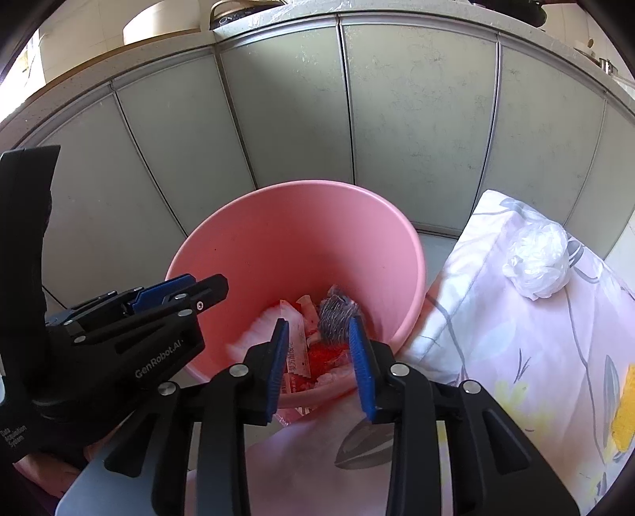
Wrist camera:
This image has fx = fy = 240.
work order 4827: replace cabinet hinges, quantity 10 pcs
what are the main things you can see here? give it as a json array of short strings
["pink bucket with rubbish in it", "crumpled white plastic", "floral cloth", "black gripper", "grey cabinet doors", "countertop", "yellow object at the right edge"]
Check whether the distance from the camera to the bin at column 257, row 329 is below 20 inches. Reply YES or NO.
YES
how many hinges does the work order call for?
it calls for 10 pcs.
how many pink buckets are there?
just one
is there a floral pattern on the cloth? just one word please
yes
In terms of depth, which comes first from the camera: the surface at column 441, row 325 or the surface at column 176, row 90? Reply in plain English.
the surface at column 441, row 325
